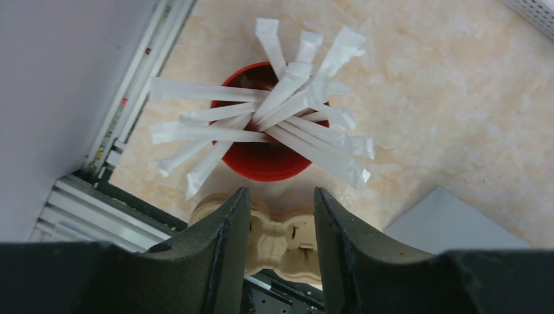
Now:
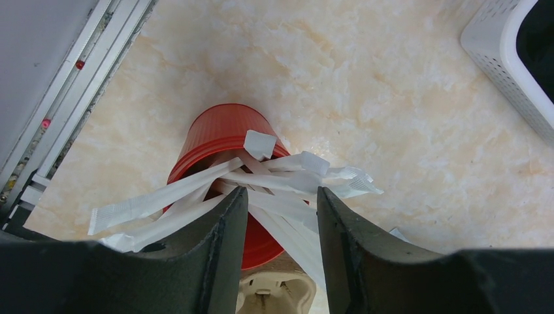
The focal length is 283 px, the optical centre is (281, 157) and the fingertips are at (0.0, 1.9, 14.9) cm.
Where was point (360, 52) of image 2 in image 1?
[382, 8]
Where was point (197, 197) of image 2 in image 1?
[235, 123]
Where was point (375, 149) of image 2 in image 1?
[407, 103]
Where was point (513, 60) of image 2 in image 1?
out of view
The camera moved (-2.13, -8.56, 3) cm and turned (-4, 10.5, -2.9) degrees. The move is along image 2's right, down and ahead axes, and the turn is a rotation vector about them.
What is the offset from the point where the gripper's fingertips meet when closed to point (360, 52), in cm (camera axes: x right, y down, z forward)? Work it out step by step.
In image 1: (382, 8)
Lens distortion: small
Without the rotation = (382, 8) rotated by (4, -10.5, 2.9) degrees = (337, -6)
Disparity in y = -6 − 52 = -58 px
Pixels from centre = -6 − 157 = -163 px
Depth = (focal length × move down − pixels from centre × move ahead) / disparity = (283 × (-8.56) − (-163) × 3) / (-58) = (-2422.48 − (-489)) / (-58) = -1933.48 / (-58) = 33.3 cm
Right of the camera = (x − centre x) × depth / focal length = (360 − 281) × 33.3 / 283 = 9.3 cm
Down from the camera = (y − centre y) × depth / focal length = (52 − 157) × 33.3 / 283 = -12.4 cm
From the fingertips = (right, down, depth) − fingertips = (9.3, -12.4, 33.3) − (0.0, 1.9, 14.9) = (9.3, -14.3, 18.4) cm
Between the fingers? no
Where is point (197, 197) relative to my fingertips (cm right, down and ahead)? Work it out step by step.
In image 1: (235, 123)
Lens distortion: small
Without the rotation = (235, 123) rotated by (4, -10.5, 2.9) degrees = (181, 97)
Disparity in y = 97 − 197 = -100 px
Pixels from centre = 97 − 157 = -60 px
Depth = (focal length × move down − pixels from centre × move ahead) / disparity = (283 × (-8.56) − (-60) × 3) / (-100) = (-2422.48 − (-180)) / (-100) = -2242.48 / (-100) = 22.4 cm
Right of the camera = (x − centre x) × depth / focal length = (197 − 281) × 22.4 / 283 = -6.6 cm
Down from the camera = (y − centre y) × depth / focal length = (197 − 157) × 22.4 / 283 = 3.2 cm
From the fingertips = (right, down, depth) − fingertips = (-6.6, 3.2, 22.4) − (0.0, 1.9, 14.9) = (-6.6, 1.3, 7.5) cm
Between the fingers? no
